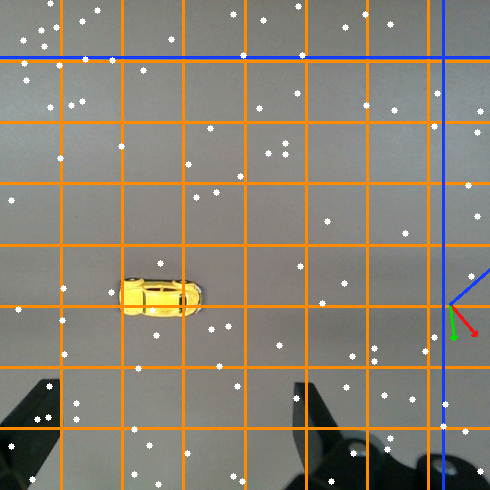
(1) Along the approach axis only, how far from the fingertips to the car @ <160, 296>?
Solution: 34.0cm
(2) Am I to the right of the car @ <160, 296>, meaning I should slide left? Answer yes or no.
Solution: Yes
